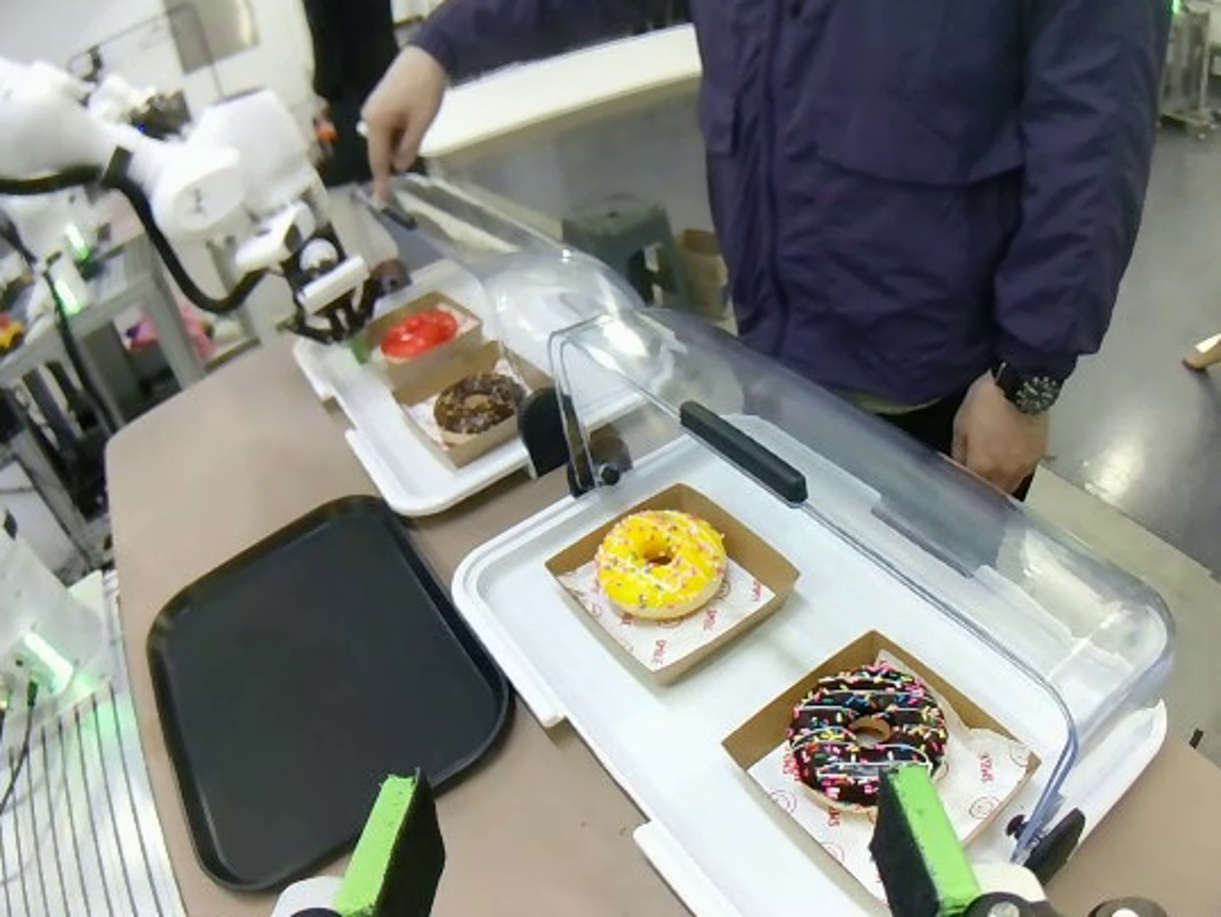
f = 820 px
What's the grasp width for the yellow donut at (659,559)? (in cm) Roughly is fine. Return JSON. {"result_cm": 9}
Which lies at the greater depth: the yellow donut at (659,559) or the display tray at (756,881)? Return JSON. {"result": "yellow donut"}
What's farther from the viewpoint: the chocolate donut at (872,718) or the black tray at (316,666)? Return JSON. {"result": "black tray"}
